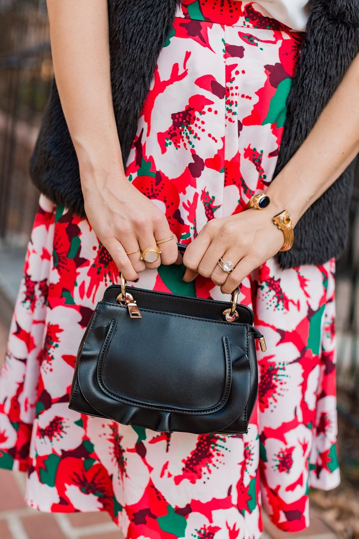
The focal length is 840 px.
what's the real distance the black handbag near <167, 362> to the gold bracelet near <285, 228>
20.7 cm.
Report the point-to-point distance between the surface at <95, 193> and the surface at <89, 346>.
17.1 cm.
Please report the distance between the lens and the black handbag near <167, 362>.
88.8 cm.
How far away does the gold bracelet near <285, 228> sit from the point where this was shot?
95.3 cm.
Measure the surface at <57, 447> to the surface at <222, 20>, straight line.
55.3 cm.
